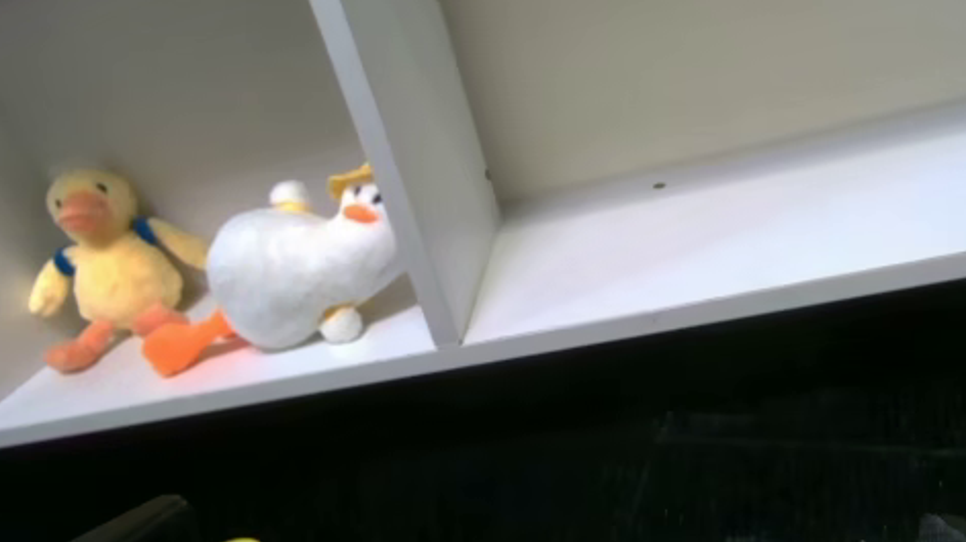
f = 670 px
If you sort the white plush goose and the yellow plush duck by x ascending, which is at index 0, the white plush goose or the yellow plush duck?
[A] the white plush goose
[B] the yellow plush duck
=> [B]
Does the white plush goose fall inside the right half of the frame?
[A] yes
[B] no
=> [B]
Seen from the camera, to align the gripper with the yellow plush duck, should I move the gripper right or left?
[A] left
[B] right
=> [A]
